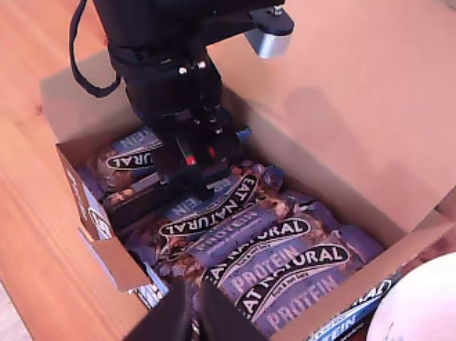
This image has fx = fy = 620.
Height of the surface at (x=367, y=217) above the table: 0.068 metres
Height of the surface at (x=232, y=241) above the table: 0.060 metres
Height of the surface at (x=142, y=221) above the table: 0.044 metres
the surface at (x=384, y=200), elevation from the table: 0.088 metres
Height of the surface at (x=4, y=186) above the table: 0.000 metres
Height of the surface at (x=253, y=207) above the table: 0.051 metres
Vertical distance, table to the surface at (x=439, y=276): 0.029 metres
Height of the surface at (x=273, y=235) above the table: 0.063 metres
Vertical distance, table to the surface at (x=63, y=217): 0.000 metres
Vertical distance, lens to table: 0.413 metres
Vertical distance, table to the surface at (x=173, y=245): 0.049 metres
